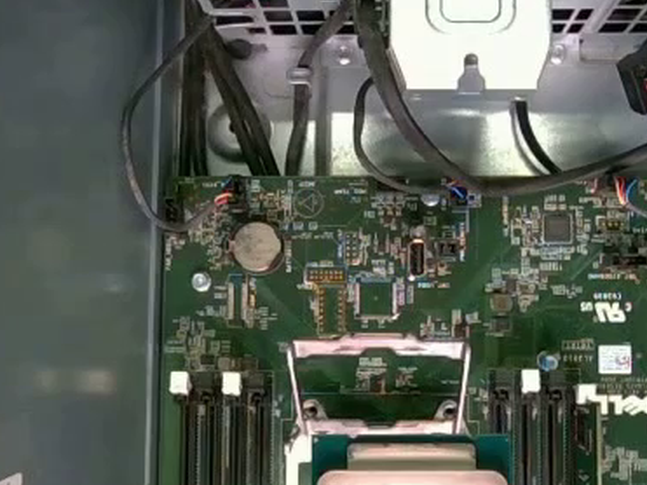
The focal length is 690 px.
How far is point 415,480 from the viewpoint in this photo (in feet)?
0.475

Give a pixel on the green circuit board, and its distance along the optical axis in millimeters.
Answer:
(595,280), 272 millimeters

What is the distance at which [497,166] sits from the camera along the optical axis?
0.294 metres

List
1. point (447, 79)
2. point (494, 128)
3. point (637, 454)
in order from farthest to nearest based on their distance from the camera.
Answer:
point (494, 128)
point (637, 454)
point (447, 79)

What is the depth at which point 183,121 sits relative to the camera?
1.018 ft

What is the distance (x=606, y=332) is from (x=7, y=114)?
0.735 feet

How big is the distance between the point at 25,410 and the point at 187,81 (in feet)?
0.561

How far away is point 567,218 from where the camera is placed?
27.6 cm

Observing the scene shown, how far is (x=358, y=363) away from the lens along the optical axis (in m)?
0.278

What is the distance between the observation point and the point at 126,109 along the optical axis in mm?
256

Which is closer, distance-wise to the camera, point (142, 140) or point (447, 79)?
point (447, 79)

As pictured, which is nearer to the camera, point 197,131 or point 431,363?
point 431,363

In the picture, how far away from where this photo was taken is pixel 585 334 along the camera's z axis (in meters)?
0.271

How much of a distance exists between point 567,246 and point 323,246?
10.0 centimetres

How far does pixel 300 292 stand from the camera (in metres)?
0.284

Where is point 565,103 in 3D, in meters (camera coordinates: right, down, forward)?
(0.105, -0.060, 0.294)

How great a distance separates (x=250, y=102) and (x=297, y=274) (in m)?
0.079

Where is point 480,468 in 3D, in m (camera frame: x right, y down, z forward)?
(0.034, 0.049, 0.147)
